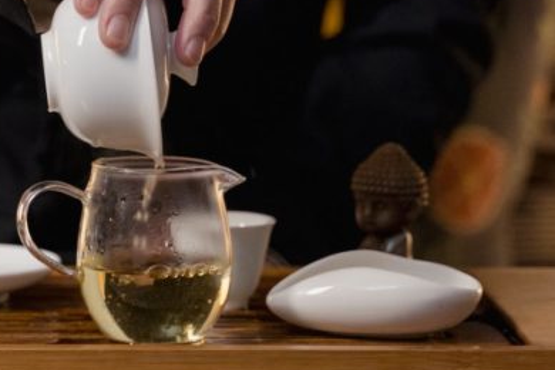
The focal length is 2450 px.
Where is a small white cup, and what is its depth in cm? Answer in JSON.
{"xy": [111, 77], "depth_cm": 111.4}
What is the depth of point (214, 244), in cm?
113.0
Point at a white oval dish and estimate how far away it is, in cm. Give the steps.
Position in the image: (376, 296)
Opposite edges: (268, 295), (483, 295)
Span in pixels = 483 - 268 = 215 px
Physical span ≈ 10.0 cm
Distance from the camera = focal length * physical span / span in pixels = 2450 * 10.0 / 215 = 114.0 cm
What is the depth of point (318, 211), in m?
1.612
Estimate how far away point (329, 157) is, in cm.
160.9
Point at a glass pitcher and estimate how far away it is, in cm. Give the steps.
Position in the image: (148, 245)
Opposite edges: (98, 160), (201, 337)
Span in pixels = sqrt((201 - 98)^2 + (337 - 160)^2) = 205 px
Physical span ≈ 9.5 cm
Distance from the camera = focal length * physical span / span in pixels = 2450 * 9.5 / 205 = 113.5 cm
